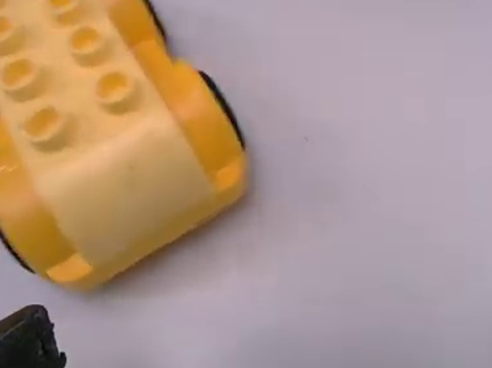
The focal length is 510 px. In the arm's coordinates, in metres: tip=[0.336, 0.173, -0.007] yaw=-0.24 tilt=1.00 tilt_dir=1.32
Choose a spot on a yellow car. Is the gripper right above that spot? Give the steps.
Yellow car: pixel (119, 152)
Going straight down, the gripper lands at: (304, 359)
Gap right in the picture ≈ -0.041 m
Gap up in the picture ≈ 0.037 m
Picture right, in the arm's axes = (cos(yaw), sin(yaw)) = (cos(-0.24), sin(-0.24)) = (0.971, -0.238)
Picture up, in the arm's axes = (-sin(yaw), cos(yaw)) = (0.238, 0.971)
Move = gap right × picture right + gap up × picture up = -0.041 × (0.971, -0.238) + 0.037 × (0.238, 0.971) = (-0.031, 0.046) m
New position = tip + move = (0.336, 0.173) + (-0.031, 0.046) = (0.305, 0.219) m
Length of the move = √((-0.031)² + 0.046²) = 0.055 m
Lined up (within 0.02 m)? 0.055 ≥ 0.02, so no
